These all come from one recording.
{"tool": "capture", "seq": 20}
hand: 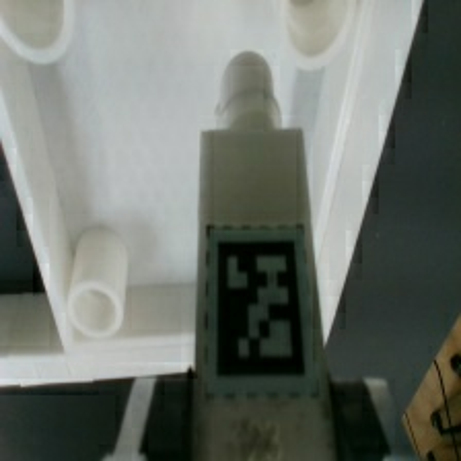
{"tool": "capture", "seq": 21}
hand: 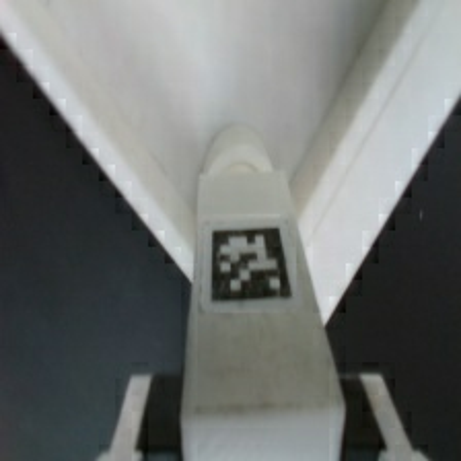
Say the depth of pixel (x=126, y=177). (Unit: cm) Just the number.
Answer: 12.6
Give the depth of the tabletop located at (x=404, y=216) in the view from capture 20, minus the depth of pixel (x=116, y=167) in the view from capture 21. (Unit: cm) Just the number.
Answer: 11.3
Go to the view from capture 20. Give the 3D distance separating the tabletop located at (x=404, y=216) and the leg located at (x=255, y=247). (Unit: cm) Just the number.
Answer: 19.6
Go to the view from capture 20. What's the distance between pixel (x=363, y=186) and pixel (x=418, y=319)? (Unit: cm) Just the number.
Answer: 16.2
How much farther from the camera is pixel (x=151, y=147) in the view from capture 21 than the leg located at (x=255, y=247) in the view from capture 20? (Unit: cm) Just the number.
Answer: 6.8
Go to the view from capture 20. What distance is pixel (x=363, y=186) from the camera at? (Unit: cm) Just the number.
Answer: 18.1
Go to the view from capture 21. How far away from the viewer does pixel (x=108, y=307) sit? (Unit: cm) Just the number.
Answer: 16.6
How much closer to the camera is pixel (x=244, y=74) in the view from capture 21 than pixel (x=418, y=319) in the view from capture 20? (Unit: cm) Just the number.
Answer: 15.0
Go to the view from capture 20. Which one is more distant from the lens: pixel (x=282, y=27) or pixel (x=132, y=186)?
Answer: pixel (x=132, y=186)
